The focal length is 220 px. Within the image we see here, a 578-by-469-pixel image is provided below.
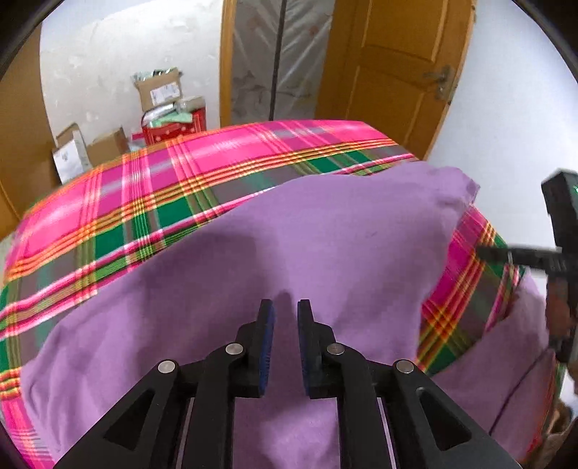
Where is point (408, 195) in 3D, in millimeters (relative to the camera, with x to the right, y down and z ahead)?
(149, -66, 242)

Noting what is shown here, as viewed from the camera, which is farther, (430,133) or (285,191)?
(430,133)

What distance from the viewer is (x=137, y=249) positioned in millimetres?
173

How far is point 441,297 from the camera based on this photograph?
17.8 cm

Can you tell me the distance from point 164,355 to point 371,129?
21.64 inches

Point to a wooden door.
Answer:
(397, 65)

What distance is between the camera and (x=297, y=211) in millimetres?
196

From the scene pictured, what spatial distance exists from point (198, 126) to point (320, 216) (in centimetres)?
90.0

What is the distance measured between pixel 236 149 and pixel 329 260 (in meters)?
0.223

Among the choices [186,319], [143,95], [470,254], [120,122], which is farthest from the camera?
[120,122]

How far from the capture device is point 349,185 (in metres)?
0.231

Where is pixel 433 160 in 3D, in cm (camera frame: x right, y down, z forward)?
(85.2, -52.0, 103.0)

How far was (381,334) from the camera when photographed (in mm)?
139

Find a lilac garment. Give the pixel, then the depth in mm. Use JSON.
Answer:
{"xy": [307, 245], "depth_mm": 177}

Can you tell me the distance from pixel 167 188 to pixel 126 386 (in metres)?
0.213

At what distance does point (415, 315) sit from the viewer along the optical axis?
148mm

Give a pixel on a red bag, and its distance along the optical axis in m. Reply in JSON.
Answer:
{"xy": [173, 125], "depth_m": 0.713}

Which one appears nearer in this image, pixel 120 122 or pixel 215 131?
pixel 215 131

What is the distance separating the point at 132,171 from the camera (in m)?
0.247

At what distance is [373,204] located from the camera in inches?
8.59
